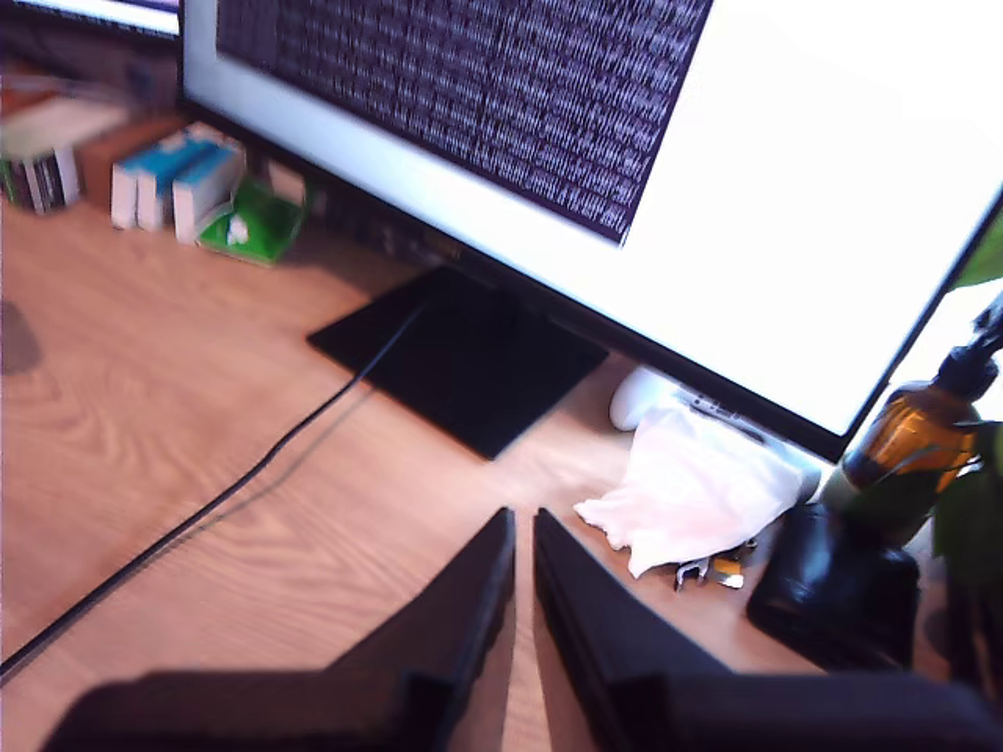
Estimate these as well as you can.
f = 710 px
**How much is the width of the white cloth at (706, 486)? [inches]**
Around 3.4 in, I'd say.

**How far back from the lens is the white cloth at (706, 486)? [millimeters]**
I'd estimate 452 mm.

